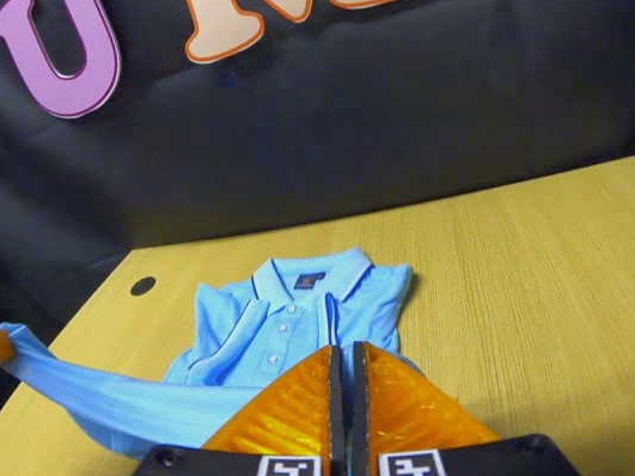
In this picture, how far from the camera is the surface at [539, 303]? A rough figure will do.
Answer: 0.33 m from the camera.
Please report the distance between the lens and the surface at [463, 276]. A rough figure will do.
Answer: Approximately 0.40 m.
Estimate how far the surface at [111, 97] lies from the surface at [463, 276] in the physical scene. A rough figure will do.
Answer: It comes to 0.57 m.
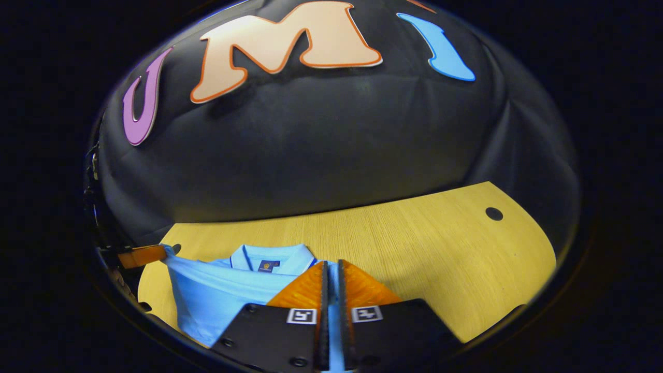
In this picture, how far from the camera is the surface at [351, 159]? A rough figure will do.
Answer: 0.30 m from the camera.
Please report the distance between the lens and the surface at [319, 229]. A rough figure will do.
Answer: Approximately 0.32 m.
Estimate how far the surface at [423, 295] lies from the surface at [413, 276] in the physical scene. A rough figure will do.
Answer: It comes to 0.04 m.
